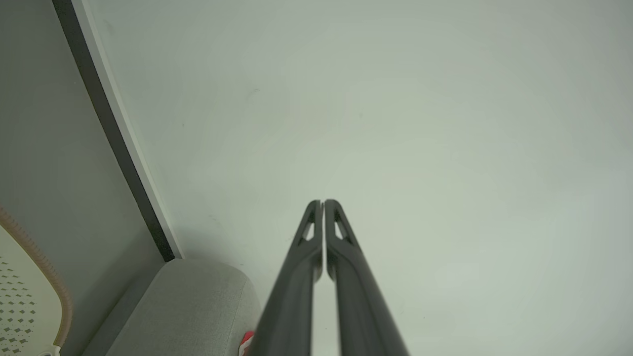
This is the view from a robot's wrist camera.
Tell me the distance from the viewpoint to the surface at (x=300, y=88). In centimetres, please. Depth: 54.4 centimetres.
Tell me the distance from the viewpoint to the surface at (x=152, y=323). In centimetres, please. Depth: 50.5 centimetres.
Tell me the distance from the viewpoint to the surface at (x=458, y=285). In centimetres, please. Depth: 84.9 centimetres.
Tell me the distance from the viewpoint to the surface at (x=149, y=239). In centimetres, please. Depth: 76.4 centimetres.
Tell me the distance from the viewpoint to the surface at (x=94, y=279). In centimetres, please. Depth: 55.2 centimetres.
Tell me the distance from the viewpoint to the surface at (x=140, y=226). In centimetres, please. Depth: 72.3 centimetres.
